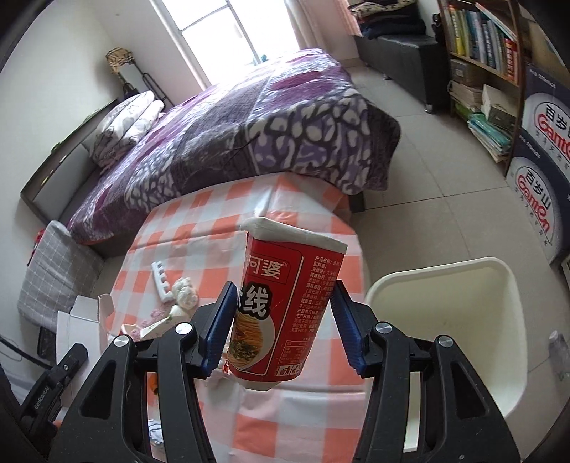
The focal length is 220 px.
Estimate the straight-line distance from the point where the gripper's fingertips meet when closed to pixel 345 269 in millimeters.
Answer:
168

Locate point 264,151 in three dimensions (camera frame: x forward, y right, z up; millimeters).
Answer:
(481, -48, 186)

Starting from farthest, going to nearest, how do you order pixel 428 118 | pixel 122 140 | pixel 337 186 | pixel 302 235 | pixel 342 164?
pixel 122 140
pixel 428 118
pixel 337 186
pixel 342 164
pixel 302 235

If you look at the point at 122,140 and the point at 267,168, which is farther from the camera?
the point at 122,140

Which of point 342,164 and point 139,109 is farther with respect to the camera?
point 139,109

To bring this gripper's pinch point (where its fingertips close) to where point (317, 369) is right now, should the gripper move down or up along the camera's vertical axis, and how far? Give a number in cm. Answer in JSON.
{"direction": "down", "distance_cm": 11.8}

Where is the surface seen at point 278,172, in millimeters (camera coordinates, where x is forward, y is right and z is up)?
(491, -15, 137)

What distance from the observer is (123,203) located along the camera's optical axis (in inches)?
26.30

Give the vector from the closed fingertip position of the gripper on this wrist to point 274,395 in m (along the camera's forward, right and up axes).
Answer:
(0.080, -0.014, -0.158)

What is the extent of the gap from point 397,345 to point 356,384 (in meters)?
0.173

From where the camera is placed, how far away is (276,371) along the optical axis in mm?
99

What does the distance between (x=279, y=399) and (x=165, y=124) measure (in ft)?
5.132

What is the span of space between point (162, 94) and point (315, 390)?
120.89 inches

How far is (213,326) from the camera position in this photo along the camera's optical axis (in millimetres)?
79

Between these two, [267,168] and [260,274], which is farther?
[267,168]

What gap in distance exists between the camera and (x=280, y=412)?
193 mm

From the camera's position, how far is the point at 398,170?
2.293 feet

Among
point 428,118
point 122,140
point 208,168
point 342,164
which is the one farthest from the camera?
point 122,140

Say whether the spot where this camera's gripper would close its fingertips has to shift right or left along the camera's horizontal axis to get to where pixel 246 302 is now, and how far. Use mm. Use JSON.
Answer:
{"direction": "left", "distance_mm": 19}

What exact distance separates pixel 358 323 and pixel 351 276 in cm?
19.8

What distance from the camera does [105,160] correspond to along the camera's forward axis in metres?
1.344

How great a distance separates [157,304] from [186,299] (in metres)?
0.118

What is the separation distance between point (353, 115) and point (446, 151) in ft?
1.879

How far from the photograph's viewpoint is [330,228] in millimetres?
358

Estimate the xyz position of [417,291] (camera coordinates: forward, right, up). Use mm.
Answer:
(248, 177, -79)

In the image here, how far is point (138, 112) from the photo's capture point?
1.332 m

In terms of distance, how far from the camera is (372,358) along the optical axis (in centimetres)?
6.3
